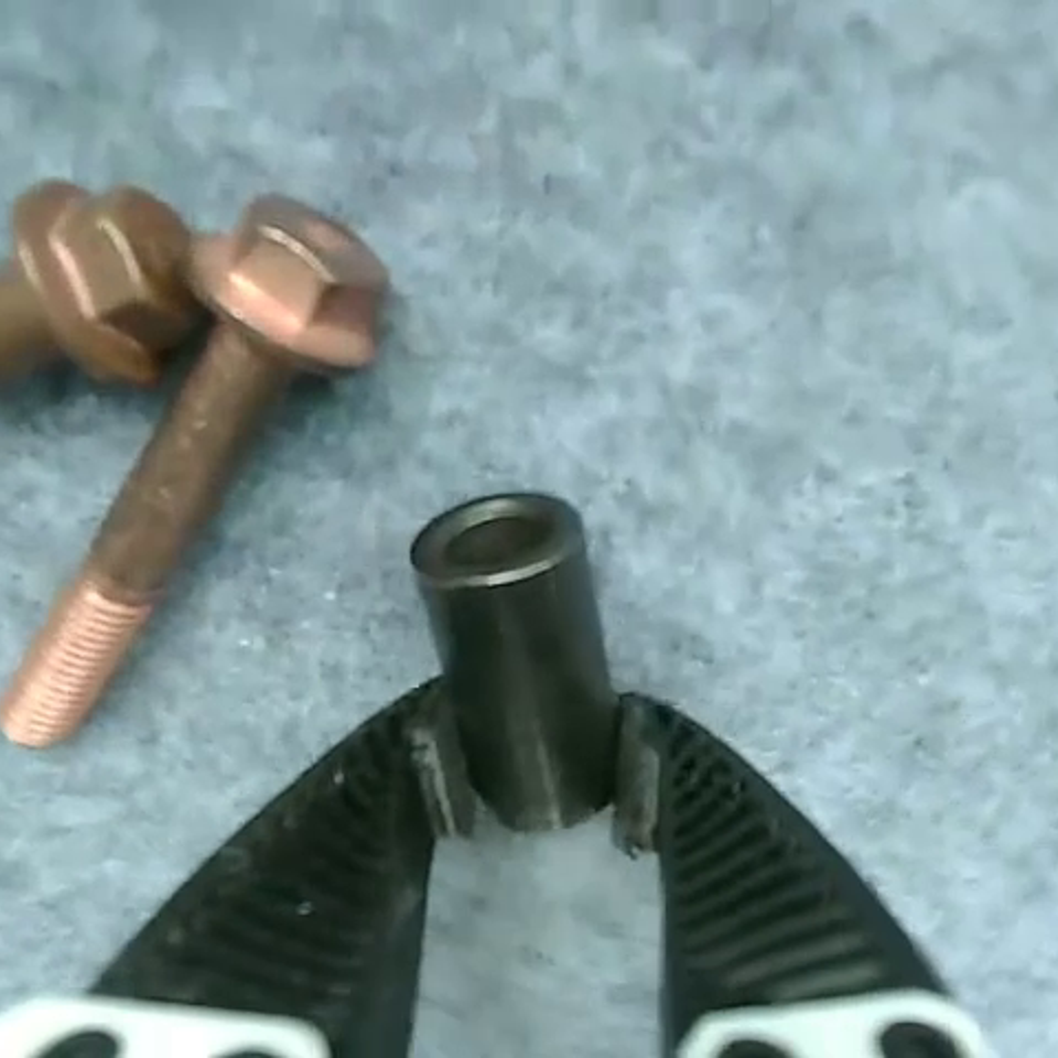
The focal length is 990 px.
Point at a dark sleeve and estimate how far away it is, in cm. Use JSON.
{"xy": [512, 629], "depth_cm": 10.0}
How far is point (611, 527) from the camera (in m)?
0.115
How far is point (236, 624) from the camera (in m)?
0.121
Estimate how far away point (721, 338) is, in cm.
10.7
